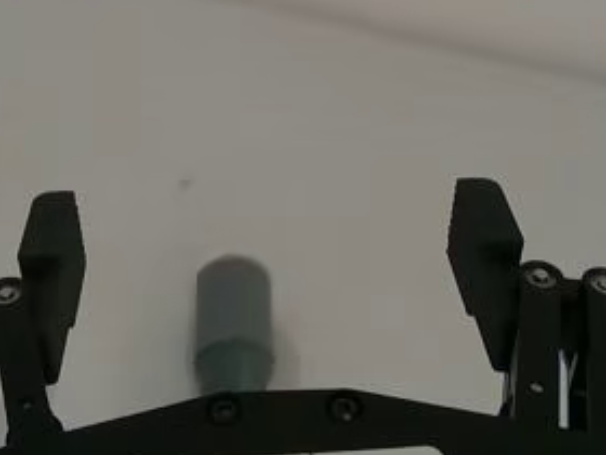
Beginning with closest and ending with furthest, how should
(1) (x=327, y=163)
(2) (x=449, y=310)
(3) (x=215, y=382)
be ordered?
(3) (x=215, y=382)
(2) (x=449, y=310)
(1) (x=327, y=163)

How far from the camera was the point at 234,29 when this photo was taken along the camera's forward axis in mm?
482

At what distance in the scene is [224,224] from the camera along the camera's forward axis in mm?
369

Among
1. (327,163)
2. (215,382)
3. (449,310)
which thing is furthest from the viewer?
(327,163)

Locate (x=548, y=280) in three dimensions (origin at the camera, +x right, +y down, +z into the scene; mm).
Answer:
(43, 9, 155)

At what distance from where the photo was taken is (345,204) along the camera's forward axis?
1.268ft

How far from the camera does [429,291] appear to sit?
1.167 ft

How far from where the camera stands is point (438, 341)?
0.338 m

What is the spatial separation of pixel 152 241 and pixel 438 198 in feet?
0.435

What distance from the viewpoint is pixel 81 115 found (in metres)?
0.412

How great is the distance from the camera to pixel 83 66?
0.441m

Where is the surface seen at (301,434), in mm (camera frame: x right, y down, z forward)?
(0, 27, 119)

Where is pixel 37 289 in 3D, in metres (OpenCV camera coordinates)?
(-0.048, 0.011, 0.153)

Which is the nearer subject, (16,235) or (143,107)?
(16,235)

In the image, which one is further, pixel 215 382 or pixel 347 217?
pixel 347 217

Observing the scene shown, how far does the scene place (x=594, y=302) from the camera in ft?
0.495

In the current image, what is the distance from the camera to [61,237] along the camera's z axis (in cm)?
15.7

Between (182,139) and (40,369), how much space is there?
277 millimetres

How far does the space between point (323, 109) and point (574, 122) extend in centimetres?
13.2

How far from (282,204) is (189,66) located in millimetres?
117

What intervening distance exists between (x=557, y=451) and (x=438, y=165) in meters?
0.303

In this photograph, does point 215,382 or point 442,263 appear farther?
point 442,263

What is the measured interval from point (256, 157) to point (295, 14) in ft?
0.379
